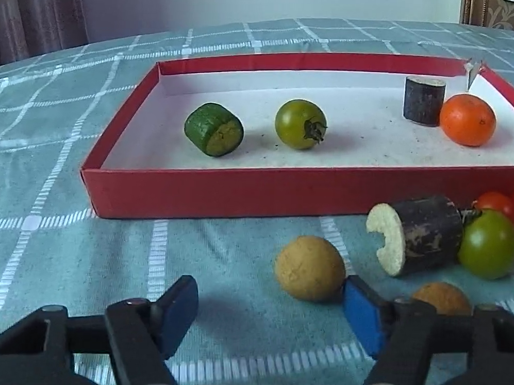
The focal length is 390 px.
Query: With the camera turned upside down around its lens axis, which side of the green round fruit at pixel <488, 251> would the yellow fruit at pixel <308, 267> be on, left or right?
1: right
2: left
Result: 1
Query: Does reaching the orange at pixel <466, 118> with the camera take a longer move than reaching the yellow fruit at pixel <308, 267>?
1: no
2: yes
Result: 2
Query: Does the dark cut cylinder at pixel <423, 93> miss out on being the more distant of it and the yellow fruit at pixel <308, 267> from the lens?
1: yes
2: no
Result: 2
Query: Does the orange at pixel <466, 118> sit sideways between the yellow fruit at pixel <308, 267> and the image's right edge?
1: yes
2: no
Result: 1
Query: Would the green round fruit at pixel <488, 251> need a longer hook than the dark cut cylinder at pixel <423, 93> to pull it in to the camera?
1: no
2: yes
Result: 1
